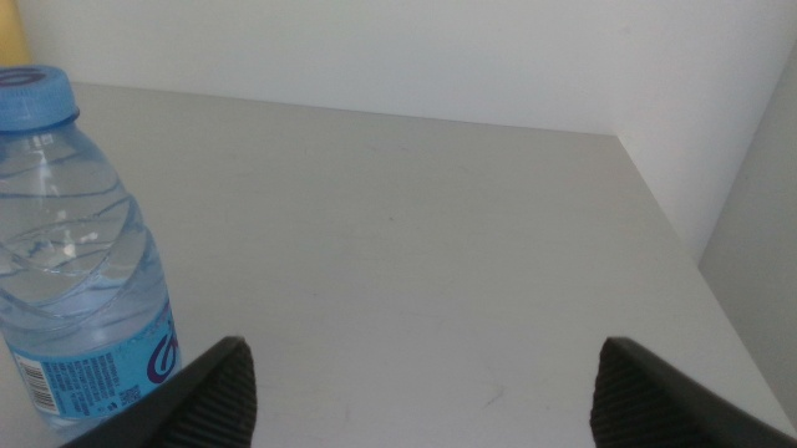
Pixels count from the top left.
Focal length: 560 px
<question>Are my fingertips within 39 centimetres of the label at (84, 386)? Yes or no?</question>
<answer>yes</answer>
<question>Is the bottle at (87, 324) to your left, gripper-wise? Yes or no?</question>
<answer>yes</answer>
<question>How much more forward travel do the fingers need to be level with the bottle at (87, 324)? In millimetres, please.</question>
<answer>about 85 millimetres</answer>
